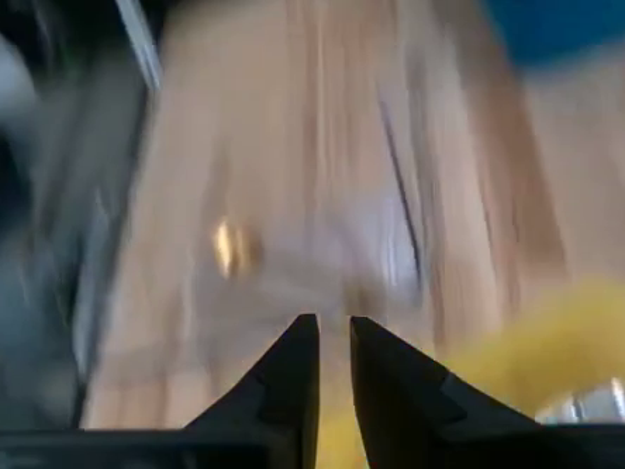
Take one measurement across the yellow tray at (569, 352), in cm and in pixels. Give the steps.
Actual span ≈ 6.6 cm
Edge pixels: (589, 391), (595, 280)
Span in pixels = √((595 - 589)² + (391 - 280)²) = 111 px
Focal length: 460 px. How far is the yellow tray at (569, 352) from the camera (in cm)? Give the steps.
Depth = focal length × actual span / span in pixels = 460 × 6.6 / 111 = 27.4 cm
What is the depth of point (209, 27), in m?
0.588
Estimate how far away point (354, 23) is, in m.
0.467
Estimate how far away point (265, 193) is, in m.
0.424
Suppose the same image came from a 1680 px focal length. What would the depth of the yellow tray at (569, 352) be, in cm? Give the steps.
Depth = focal length × actual span / span in pixels = 1680 × 6.6 / 111 = 99.9 cm
